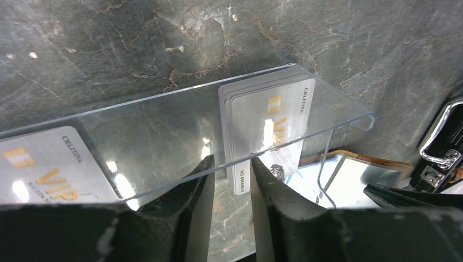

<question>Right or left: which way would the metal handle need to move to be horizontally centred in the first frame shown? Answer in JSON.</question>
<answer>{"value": "left"}</answer>
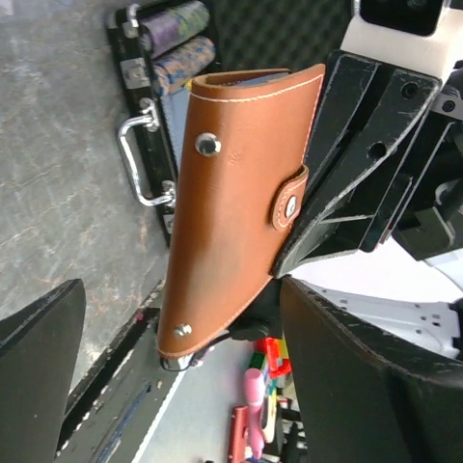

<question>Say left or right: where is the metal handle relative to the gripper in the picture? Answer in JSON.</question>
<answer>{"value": "left"}</answer>
